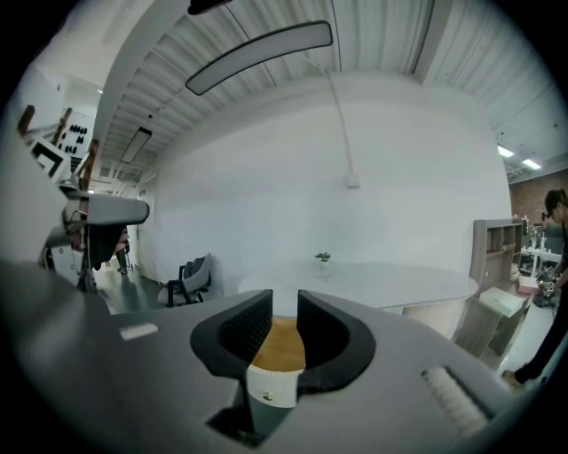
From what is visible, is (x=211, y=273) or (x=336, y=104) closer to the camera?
(x=336, y=104)

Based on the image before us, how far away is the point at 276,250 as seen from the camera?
1023 mm

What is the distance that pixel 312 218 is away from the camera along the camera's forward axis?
93.7 cm

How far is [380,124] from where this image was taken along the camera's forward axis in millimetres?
765

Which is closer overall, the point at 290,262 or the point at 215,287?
the point at 290,262

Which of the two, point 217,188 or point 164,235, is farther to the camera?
point 164,235

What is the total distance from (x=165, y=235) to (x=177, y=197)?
0.652 m

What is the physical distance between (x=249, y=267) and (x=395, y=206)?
1.214 metres

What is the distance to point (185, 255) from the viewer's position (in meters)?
1.410

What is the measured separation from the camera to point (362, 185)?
32.63 inches

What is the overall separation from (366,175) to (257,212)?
0.871m

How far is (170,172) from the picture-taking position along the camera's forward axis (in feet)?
5.232

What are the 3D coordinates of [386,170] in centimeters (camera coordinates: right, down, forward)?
(70.0, -37.7, 77.1)

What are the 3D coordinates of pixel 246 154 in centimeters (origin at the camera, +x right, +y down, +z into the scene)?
(-37.2, -64.7, 112.9)

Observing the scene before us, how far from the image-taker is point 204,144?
4.396 feet

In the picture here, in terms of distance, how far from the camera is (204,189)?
130.0 cm

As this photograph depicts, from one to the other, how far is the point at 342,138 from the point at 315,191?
1.524 feet
